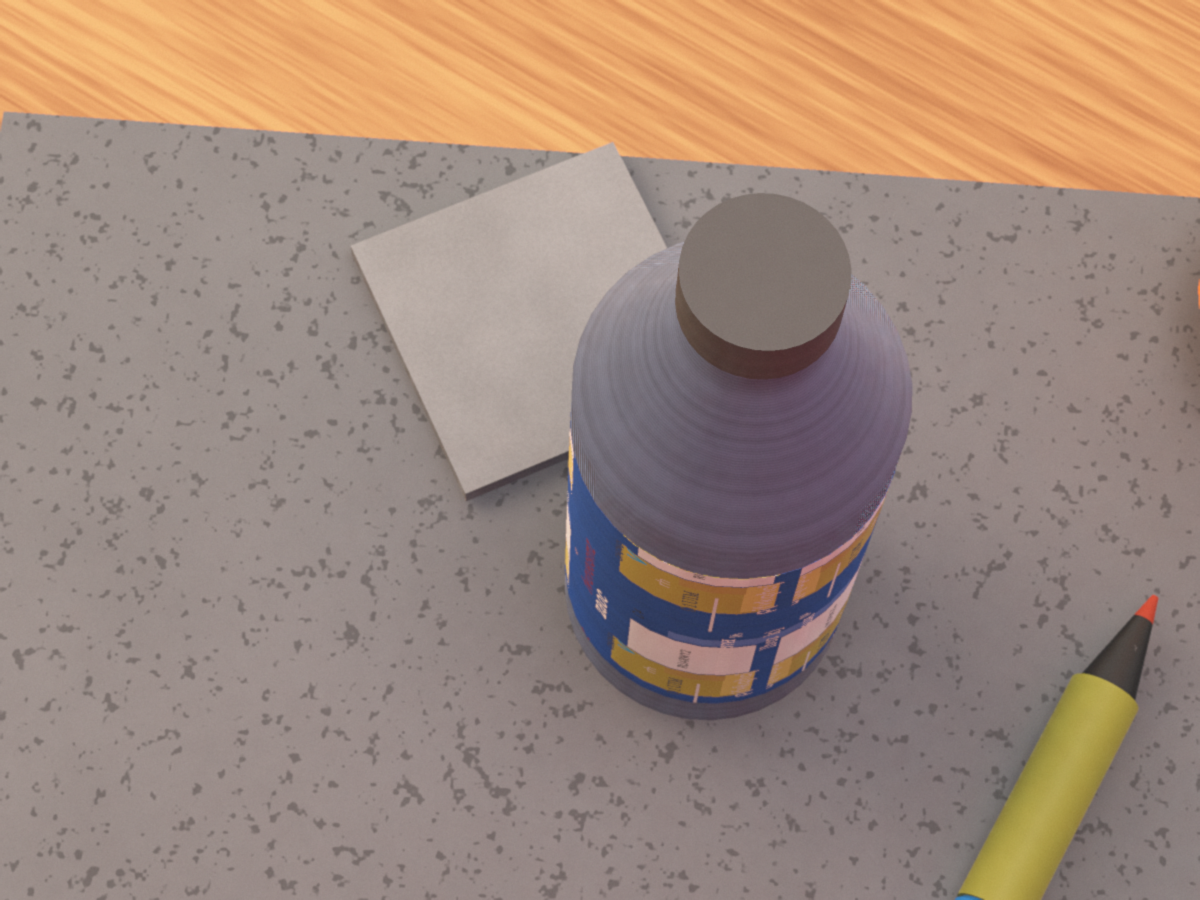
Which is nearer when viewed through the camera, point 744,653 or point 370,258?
point 744,653

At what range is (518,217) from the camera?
2.127ft

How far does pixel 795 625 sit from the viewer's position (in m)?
0.552

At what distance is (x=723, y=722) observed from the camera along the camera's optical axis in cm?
61.0

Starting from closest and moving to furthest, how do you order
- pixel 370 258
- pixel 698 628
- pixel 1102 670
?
pixel 698 628 → pixel 1102 670 → pixel 370 258

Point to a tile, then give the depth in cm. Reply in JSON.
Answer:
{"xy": [506, 307], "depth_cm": 64.0}

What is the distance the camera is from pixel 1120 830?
1.977 feet

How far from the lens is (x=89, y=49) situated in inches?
26.34

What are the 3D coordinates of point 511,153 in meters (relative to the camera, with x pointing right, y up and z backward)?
(-0.022, 0.074, -0.661)

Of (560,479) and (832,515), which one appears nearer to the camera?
(832,515)

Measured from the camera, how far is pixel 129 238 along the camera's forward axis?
650 mm

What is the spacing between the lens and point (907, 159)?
26.11 inches

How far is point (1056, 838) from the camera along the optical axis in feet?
1.923

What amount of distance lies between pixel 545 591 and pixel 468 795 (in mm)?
52

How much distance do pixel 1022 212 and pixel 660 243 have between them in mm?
92

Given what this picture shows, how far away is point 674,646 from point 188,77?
211 mm

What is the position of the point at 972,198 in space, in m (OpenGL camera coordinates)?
(0.093, 0.063, -0.659)

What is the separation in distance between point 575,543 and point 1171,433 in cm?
16.5
